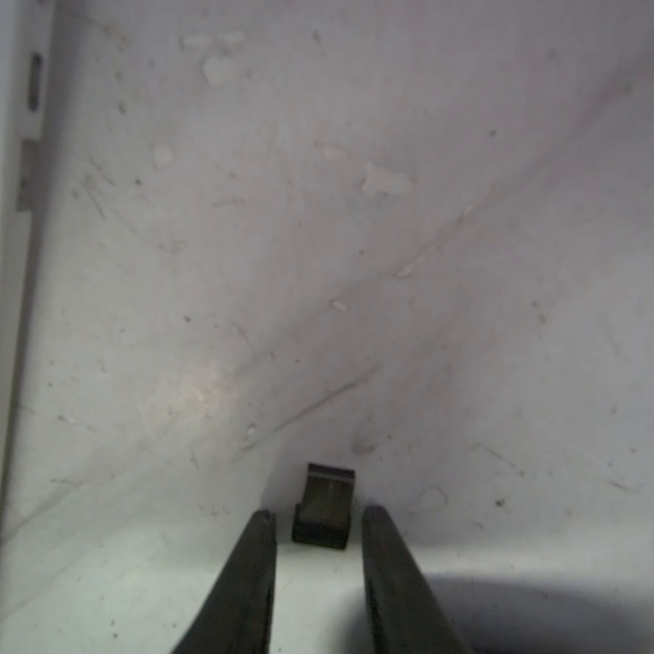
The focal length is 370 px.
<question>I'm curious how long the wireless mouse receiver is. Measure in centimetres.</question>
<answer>2.1</answer>
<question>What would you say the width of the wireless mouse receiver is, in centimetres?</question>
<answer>1.3</answer>
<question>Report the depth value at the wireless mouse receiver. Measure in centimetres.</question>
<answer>9.3</answer>
